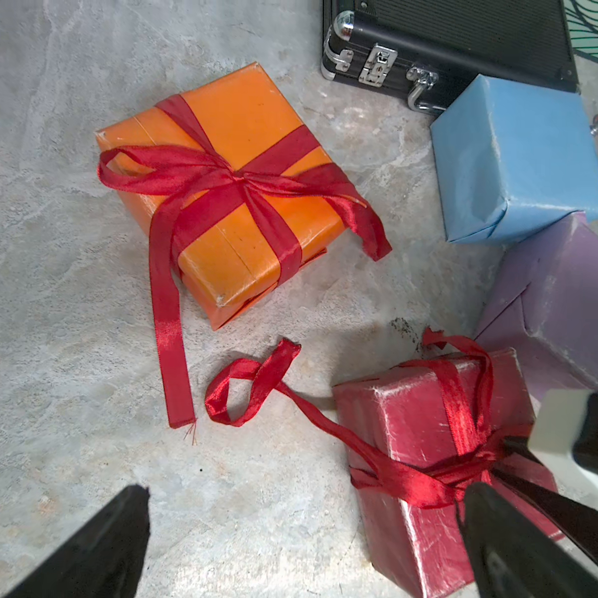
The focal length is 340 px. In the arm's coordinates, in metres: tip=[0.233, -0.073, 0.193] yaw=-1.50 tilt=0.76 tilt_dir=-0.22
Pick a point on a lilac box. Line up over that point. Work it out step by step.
Lilac box: pixel (576, 308)
Where the gripper would land: (245, 431)
Offset right in the image ≈ 0.270 m
Offset up in the image ≈ 0.092 m
Image right, in the arm's axes = (cos(yaw), sin(yaw)) = (cos(-1.50), sin(-1.50)) = (0.071, -0.997)
Image up, in the arm's axes = (-sin(yaw), cos(yaw)) = (0.997, 0.071)
Move = offset right * image right + offset up * image up = 0.270 * (0.071, -0.997) + 0.092 * (0.997, 0.071) = (0.111, -0.263) m
Goal = tip + move = (0.233, -0.073) + (0.111, -0.263) = (0.344, -0.336) m
Length of the move = sqrt(0.111^2 + (-0.263)^2) = 0.285 m
Lined up already (within 0.02 m)? 0.285 >= 0.02, so no
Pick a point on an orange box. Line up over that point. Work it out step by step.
Orange box: pixel (247, 117)
Where the gripper would land: (245, 431)
Offset right in the image ≈ -0.014 m
Offset up in the image ≈ 0.210 m
Image right, in the arm's axes = (cos(yaw), sin(yaw)) = (cos(-1.50), sin(-1.50)) = (0.071, -0.997)
Image up, in the arm's axes = (-sin(yaw), cos(yaw)) = (0.997, 0.071)
Move = offset right * image right + offset up * image up = -0.014 * (0.071, -0.997) + 0.210 * (0.997, 0.071) = (0.208, 0.029) m
Goal = tip + move = (0.233, -0.073) + (0.208, 0.029) = (0.441, -0.044) m
Length of the move = sqrt(0.208^2 + 0.029^2) = 0.210 m
Lined up already (within 0.02 m)? 0.210 >= 0.02, so no
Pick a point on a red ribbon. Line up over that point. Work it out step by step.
Red ribbon: pixel (187, 171)
Where the gripper would land: (245, 431)
Offset right in the image ≈ -0.051 m
Offset up in the image ≈ 0.157 m
Image right, in the arm's axes = (cos(yaw), sin(yaw)) = (cos(-1.50), sin(-1.50)) = (0.071, -0.997)
Image up, in the arm's axes = (-sin(yaw), cos(yaw)) = (0.997, 0.071)
Move = offset right * image right + offset up * image up = -0.051 * (0.071, -0.997) + 0.157 * (0.997, 0.071) = (0.153, 0.062) m
Goal = tip + move = (0.233, -0.073) + (0.153, 0.062) = (0.386, -0.011) m
Length of the move = sqrt(0.153^2 + 0.062^2) = 0.165 m
Lined up already (within 0.02 m)? 0.165 >= 0.02, so no
